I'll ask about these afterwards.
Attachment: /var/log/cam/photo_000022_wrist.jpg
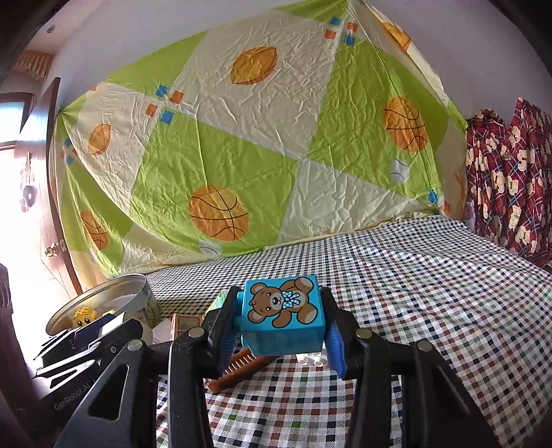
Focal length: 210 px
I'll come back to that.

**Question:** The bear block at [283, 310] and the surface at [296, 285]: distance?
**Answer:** 1.6 centimeters

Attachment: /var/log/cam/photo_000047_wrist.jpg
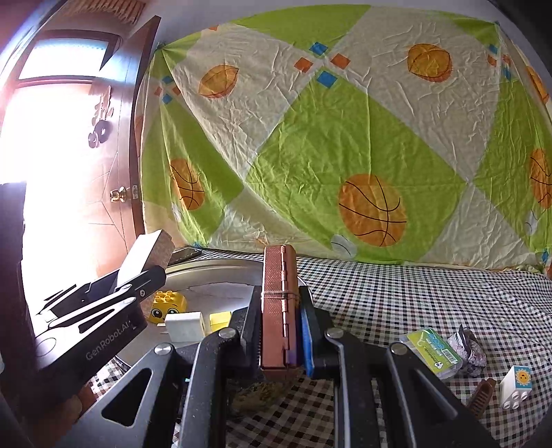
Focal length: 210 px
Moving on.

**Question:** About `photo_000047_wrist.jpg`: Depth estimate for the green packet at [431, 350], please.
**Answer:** 16.0 centimeters

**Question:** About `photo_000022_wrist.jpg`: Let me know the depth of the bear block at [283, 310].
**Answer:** 9.2 centimeters

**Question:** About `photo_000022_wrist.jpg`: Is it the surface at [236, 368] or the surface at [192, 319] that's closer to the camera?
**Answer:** The surface at [236, 368]

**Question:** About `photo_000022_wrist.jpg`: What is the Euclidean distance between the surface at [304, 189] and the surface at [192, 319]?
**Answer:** 38.4 centimeters

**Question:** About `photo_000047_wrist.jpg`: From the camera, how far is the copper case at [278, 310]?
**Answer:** 9.6 centimeters

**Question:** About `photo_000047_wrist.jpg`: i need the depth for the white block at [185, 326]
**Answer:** 22.5 centimeters

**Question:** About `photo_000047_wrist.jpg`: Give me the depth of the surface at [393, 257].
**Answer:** 43.8 centimeters

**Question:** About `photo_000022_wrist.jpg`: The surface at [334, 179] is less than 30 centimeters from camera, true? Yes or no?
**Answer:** No

